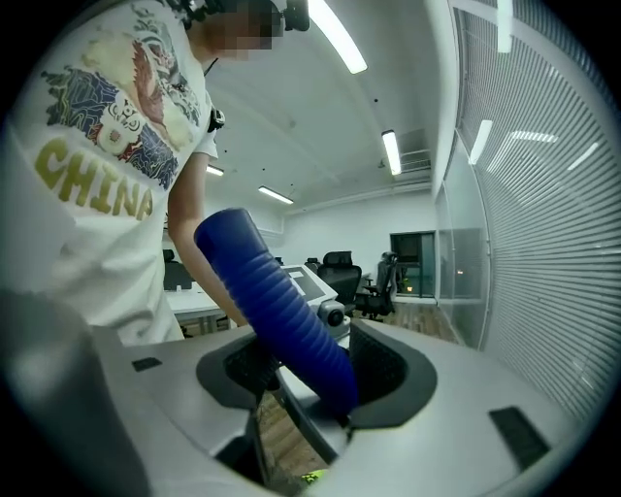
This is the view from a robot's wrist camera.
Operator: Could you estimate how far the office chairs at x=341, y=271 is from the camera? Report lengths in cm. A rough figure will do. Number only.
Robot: 155
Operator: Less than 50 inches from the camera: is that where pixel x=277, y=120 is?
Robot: no
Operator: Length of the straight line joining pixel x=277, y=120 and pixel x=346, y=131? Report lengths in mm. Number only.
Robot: 1367
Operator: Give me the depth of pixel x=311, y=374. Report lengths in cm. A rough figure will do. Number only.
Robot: 7
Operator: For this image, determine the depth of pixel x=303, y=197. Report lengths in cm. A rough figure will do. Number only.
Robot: 526
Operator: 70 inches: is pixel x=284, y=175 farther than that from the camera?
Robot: yes
